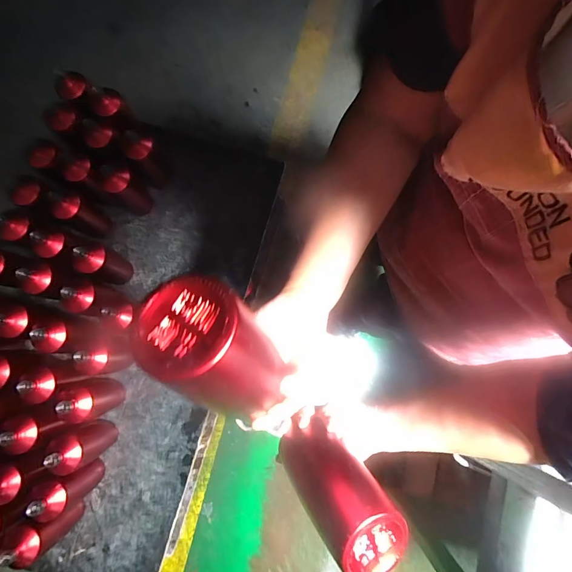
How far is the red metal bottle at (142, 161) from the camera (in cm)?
89.9
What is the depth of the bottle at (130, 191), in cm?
89.6
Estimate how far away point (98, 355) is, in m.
0.775
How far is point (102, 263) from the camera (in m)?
0.825
